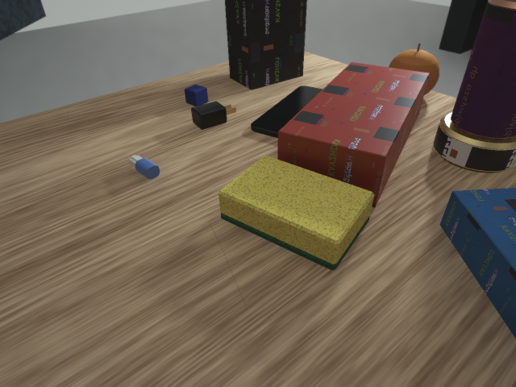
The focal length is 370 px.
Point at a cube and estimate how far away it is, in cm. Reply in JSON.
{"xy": [196, 95], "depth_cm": 51.8}
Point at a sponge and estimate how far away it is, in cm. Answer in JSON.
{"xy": [297, 210], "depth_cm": 29.5}
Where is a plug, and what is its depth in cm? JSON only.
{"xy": [144, 167], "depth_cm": 38.1}
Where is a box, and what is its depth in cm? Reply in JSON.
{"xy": [355, 126], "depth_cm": 35.3}
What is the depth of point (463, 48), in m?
2.966
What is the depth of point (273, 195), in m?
0.311
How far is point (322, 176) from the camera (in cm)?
33.1
